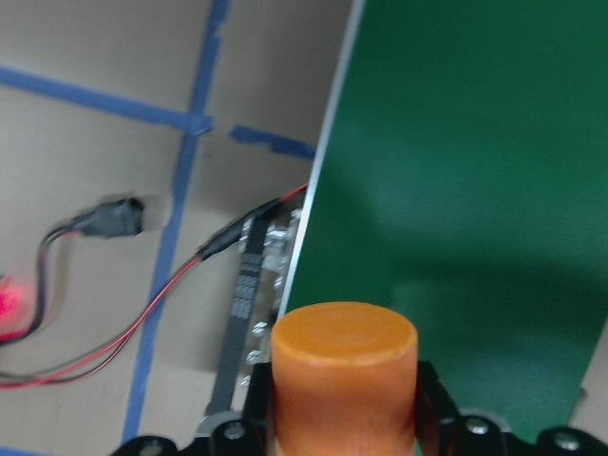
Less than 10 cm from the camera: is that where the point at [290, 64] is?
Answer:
no
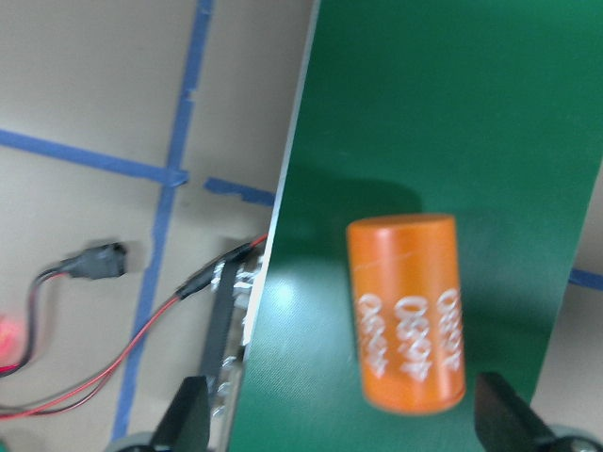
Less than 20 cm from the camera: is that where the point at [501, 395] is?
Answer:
yes
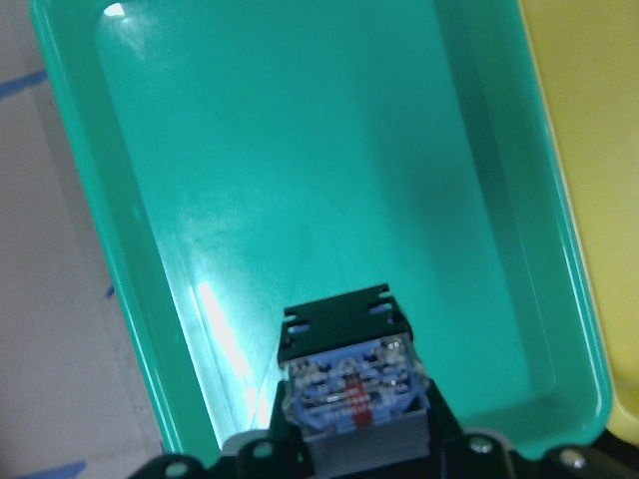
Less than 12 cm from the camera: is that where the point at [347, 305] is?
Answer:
no
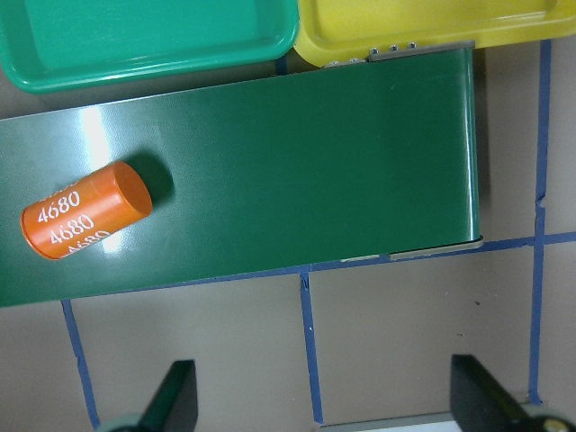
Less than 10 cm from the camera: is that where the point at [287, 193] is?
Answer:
no
